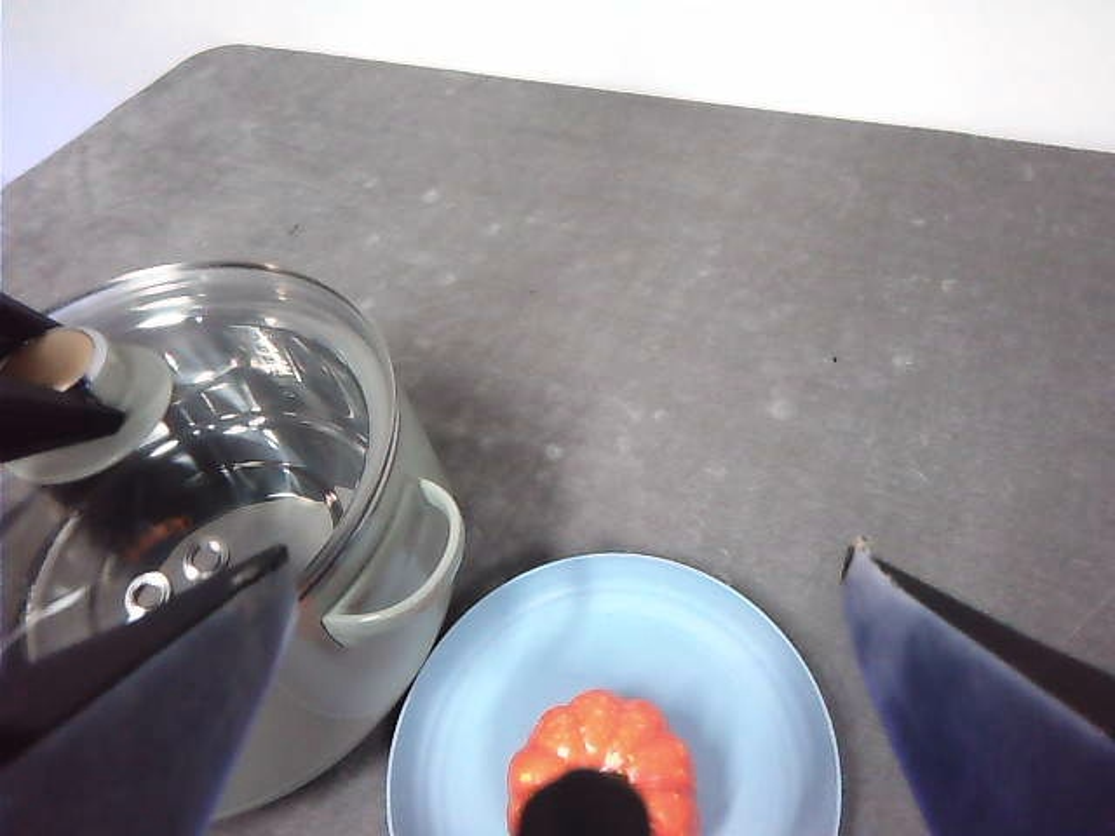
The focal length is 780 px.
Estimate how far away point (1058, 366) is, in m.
0.493
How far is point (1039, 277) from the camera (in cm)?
54.3
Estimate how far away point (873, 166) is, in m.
0.645
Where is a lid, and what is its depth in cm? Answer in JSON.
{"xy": [269, 448], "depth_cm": 45.6}
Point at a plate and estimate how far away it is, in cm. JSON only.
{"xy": [636, 626], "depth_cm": 41.0}
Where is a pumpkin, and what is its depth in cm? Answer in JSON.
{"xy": [605, 732], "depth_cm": 32.6}
